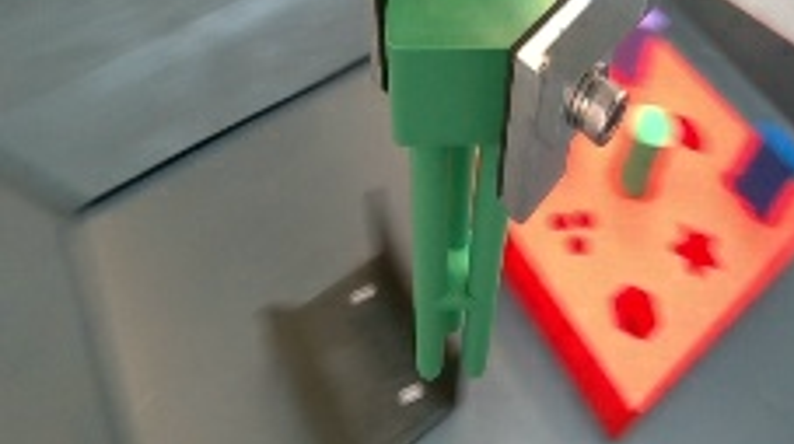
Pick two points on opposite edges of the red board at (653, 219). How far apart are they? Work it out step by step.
True span: about 23.7 cm
Endpoints: (546, 333), (746, 122)
Span in the image = sqrt((746 - 546)^2 + (333 - 122)^2) = 291 px
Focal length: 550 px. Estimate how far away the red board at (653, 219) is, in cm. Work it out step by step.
Depth = focal length * true span / span in the image = 550 * 23.7 / 291 = 44.8 cm
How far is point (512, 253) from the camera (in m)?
0.439
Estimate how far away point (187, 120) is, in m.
0.509
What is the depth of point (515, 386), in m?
0.427
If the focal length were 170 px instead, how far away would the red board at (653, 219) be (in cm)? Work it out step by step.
Depth = focal length * true span / span in the image = 170 * 23.7 / 291 = 13.8 cm
